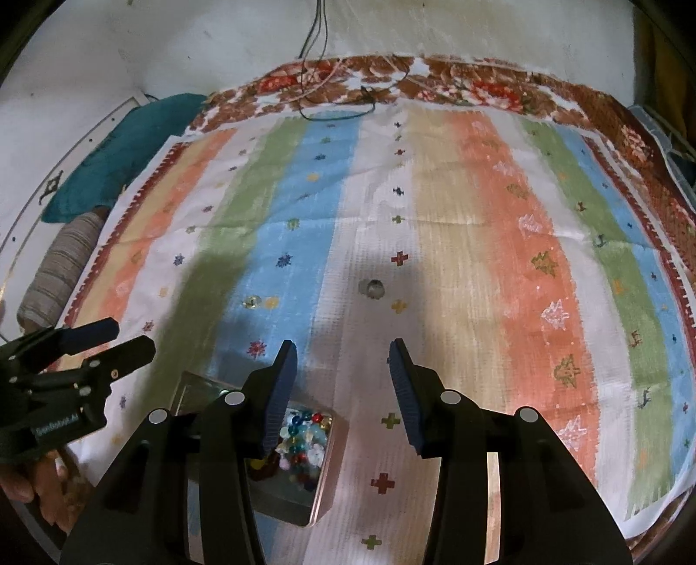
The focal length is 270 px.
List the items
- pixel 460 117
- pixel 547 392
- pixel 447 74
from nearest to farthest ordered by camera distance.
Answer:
pixel 547 392
pixel 460 117
pixel 447 74

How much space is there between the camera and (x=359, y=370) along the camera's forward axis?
0.239 meters

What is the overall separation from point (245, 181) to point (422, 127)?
0.358 metres

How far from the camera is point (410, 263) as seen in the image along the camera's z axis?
11.45 inches

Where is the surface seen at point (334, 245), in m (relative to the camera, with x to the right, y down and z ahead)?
(-0.015, -0.046, 0.322)

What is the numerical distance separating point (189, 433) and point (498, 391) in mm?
240

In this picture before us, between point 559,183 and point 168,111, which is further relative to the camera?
point 168,111

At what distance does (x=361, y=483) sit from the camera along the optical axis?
17.9 centimetres

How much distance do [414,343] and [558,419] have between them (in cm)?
17.4

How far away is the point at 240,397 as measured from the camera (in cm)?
7.5

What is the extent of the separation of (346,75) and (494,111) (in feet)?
1.503

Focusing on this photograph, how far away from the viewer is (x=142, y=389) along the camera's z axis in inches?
9.57

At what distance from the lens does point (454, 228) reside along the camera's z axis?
30.8 cm

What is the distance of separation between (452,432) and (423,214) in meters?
0.304

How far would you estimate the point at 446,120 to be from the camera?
473 mm

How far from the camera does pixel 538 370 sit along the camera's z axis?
0.674 feet

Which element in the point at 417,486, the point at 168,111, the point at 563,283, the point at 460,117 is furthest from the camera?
the point at 168,111

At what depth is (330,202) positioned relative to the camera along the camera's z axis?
0.365 m

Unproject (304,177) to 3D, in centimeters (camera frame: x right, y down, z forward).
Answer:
(-7.1, -17.6, 41.4)

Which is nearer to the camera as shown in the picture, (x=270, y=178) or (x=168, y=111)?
(x=270, y=178)

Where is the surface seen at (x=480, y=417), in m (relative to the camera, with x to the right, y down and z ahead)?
(0.039, 0.039, 0.064)

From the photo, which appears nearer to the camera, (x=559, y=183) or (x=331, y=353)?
(x=331, y=353)

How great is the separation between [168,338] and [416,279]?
31.2 centimetres
